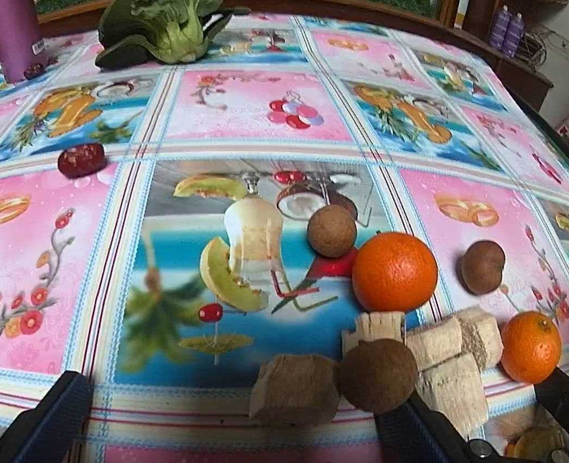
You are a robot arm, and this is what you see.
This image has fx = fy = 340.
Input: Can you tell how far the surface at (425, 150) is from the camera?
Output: 22.8 cm.
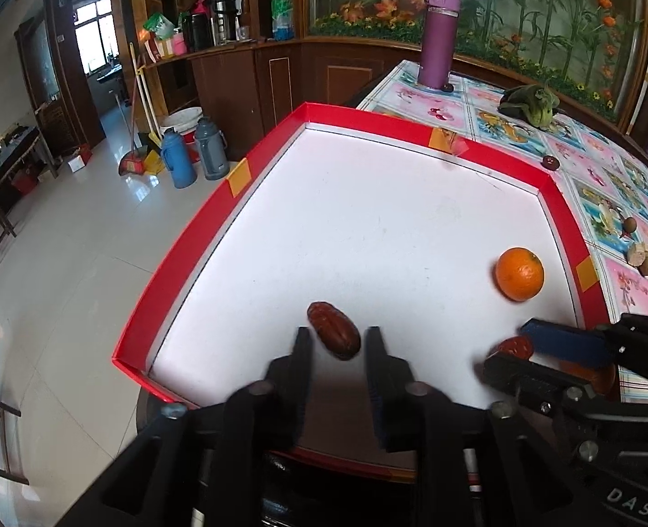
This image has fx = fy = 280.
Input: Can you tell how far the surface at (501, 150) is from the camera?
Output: 27.8 cm.
